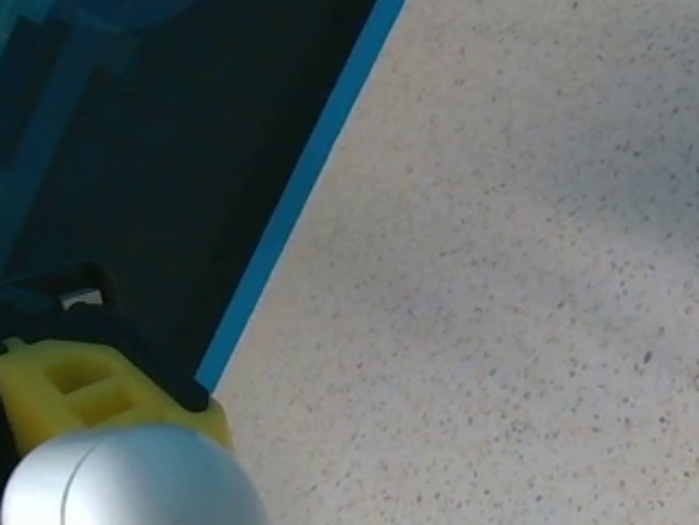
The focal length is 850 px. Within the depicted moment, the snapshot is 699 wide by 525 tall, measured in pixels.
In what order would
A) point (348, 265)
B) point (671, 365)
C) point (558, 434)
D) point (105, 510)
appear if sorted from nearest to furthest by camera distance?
point (105, 510), point (671, 365), point (558, 434), point (348, 265)

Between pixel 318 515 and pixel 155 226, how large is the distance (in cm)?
32.5

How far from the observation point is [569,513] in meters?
0.339

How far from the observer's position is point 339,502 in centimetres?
48.4

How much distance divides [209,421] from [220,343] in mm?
611

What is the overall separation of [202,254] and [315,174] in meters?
0.123

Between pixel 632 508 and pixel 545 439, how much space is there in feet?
0.201

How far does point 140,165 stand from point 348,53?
7.83 inches

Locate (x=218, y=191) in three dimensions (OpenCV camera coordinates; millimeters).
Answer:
(-108, -57, 744)

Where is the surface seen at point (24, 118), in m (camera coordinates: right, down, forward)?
(-0.238, -0.104, 0.678)

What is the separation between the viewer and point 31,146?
2.243ft

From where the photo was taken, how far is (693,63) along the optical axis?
1.261 feet

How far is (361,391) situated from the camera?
1.677 feet

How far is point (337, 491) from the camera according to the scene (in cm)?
49.1

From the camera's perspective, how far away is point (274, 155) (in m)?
0.754

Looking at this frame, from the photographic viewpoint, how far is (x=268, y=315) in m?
0.665

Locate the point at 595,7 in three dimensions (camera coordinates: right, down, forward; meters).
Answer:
(0.134, -0.139, 0.466)

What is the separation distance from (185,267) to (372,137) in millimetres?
215

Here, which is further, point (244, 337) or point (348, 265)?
point (244, 337)

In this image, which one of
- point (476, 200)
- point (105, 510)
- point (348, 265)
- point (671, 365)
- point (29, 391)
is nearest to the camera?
point (105, 510)

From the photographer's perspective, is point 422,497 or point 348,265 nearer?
point 422,497

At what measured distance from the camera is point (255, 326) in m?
0.677

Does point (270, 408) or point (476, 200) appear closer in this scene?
point (476, 200)
